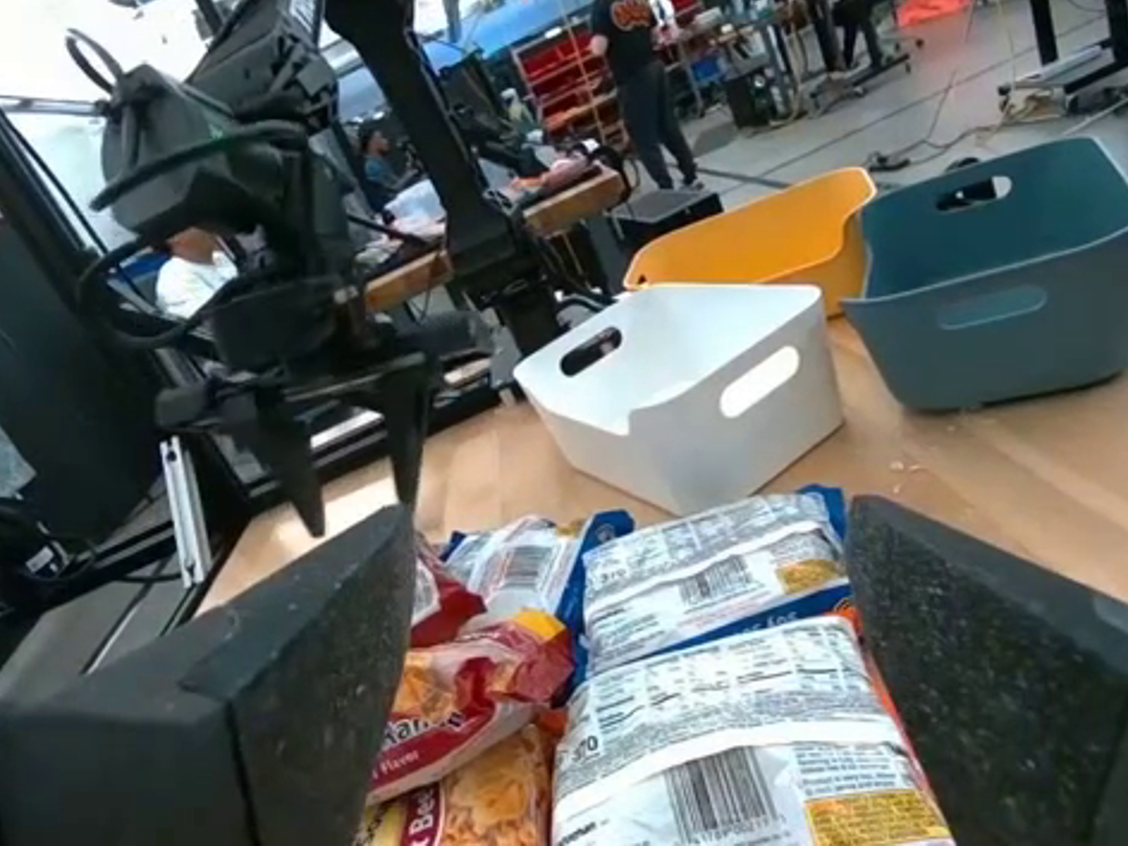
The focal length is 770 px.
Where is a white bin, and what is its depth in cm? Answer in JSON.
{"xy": [682, 390], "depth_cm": 40.5}
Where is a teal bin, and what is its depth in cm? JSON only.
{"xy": [1000, 309], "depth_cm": 37.5}
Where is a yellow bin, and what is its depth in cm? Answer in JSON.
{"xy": [787, 240], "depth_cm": 67.8}
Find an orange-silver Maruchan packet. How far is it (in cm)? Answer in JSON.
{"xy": [486, 808], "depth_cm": 26.1}
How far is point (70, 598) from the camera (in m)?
0.822
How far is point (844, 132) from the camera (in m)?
3.360
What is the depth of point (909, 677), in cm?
8.9
